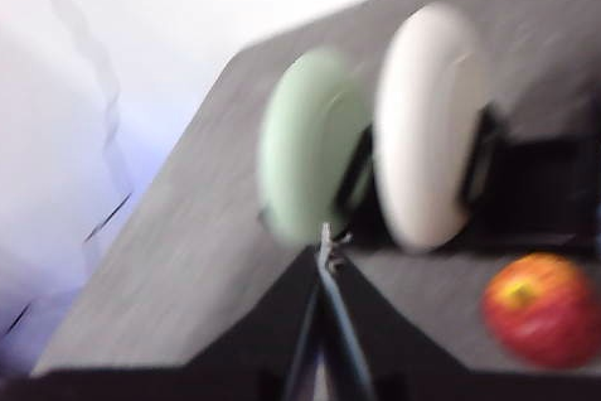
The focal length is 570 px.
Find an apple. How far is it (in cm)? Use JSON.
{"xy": [542, 307], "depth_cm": 35.8}
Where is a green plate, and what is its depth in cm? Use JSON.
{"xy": [318, 111], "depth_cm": 51.2}
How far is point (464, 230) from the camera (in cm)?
46.9
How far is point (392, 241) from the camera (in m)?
0.549
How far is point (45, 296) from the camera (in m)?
1.185
